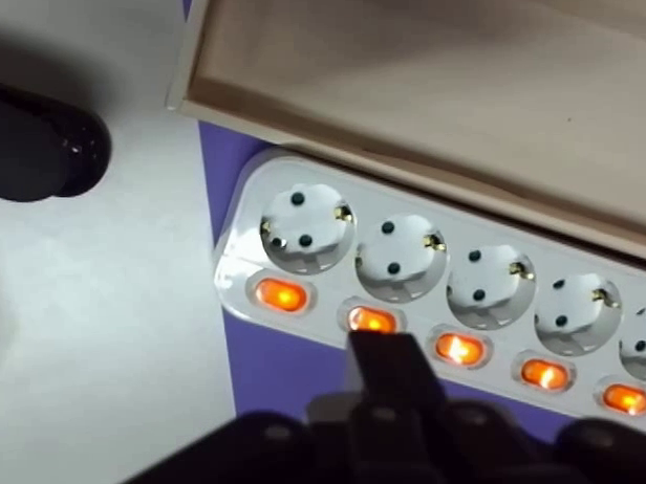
estimated 3D distance, the long white plastic power strip located at (522, 335) to the oval orange end switch located at (280, 294):
4.2 inches.
estimated 3D distance, the spot at pixel (217, 338) to the spot at pixel (314, 435):
9.8 inches.
estimated depth of the long white plastic power strip located at (522, 335):
13.6 inches.
real distance the spot at pixel (238, 99) to the spot at pixel (19, 394):
7.0 inches.
lens-to-oval orange end switch located at (280, 294) distance:
12.9 inches.
depth reading for the spot at pixel (19, 394):
14.2 inches.
depth order the spot at pixel (217, 338) vs the spot at pixel (314, 435) - farther:
The spot at pixel (217, 338).
distance the spot at pixel (511, 311) to the spot at pixel (163, 185):
6.5 inches.
